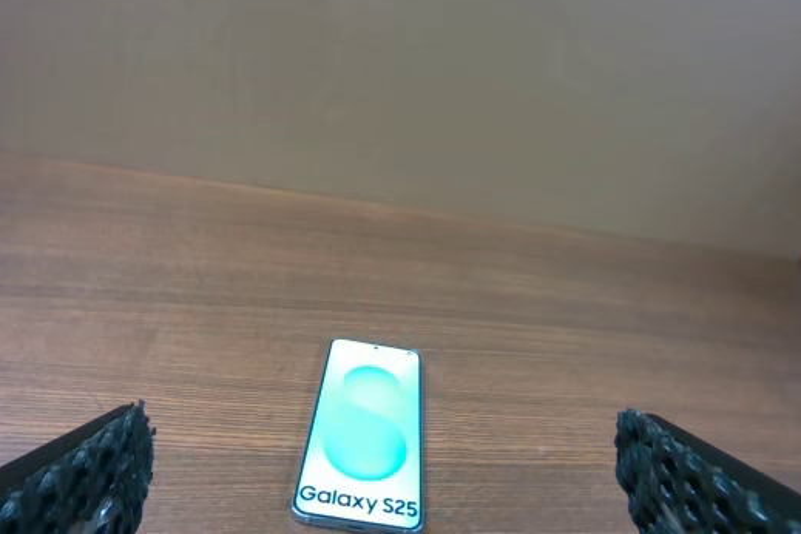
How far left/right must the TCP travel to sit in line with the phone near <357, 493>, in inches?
left 0.8 inches
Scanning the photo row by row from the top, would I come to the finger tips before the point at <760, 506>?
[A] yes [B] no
A
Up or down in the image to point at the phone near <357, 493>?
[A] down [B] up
A
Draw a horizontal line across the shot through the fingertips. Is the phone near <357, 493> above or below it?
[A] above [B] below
B
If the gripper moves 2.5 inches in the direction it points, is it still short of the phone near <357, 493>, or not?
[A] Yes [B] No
A
